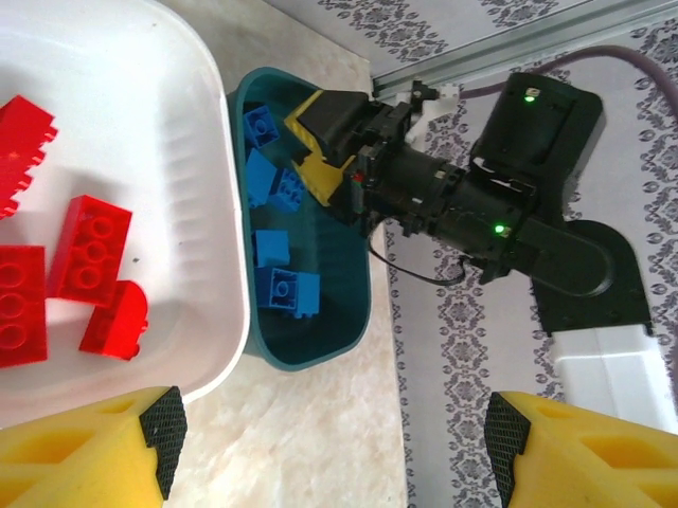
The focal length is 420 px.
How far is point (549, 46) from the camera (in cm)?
52.0
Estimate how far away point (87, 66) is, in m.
0.273
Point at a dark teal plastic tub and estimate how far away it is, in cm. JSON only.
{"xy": [325, 248], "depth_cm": 45.0}
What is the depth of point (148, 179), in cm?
30.7
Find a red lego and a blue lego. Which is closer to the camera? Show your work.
Red lego: at (88, 256), depth ≈ 25.0 cm
Blue lego: at (262, 132), depth ≈ 37.2 cm
Comparison: 25.0 < 37.2
Closer: red lego
